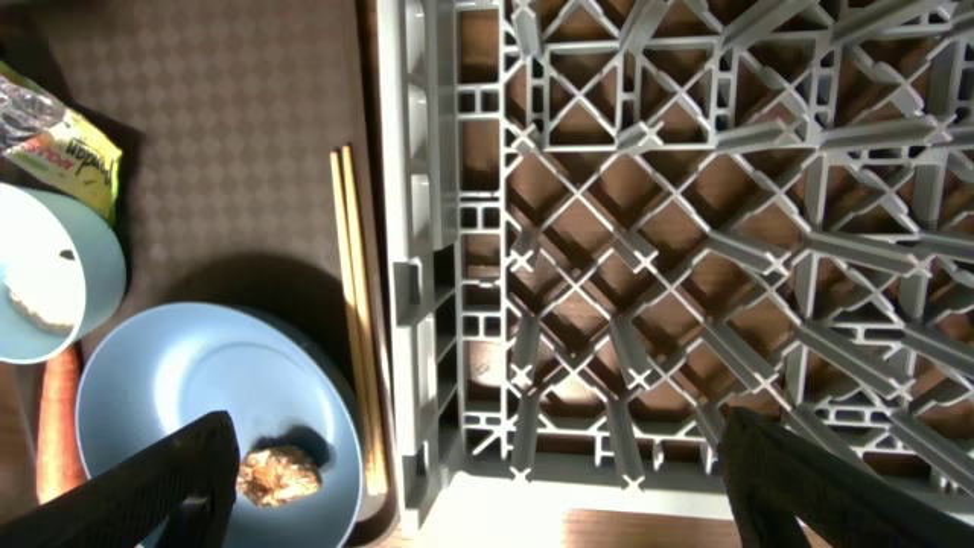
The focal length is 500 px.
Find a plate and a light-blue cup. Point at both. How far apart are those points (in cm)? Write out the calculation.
Plate: at (198, 358), depth ~ 35.3 cm
Light-blue cup: at (38, 212), depth ~ 33.5 cm
Gap in the image plane ~ 14.3 cm
Depth gap = 35.3 - 33.5 = 1.8 cm
Straight-line distance = sqrt(gap in the image plane**2 + depth gap**2) = sqrt(14.3**2 + 1.8**2) = 14.4 cm
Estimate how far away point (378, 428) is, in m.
0.340
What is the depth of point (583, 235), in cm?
30.0
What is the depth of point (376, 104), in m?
0.303
